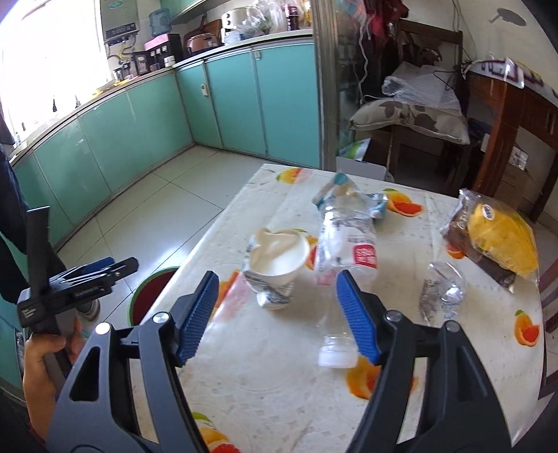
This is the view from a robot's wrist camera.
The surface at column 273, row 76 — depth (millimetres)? That's 876mm.
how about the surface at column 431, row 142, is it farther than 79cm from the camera Yes
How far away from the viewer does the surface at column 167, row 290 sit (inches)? It's about 9.2in away.
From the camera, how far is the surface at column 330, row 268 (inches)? The depth is 7.3in.
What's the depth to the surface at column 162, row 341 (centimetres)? It's roughly 6.1cm from the lens.
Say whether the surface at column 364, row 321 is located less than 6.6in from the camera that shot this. Yes
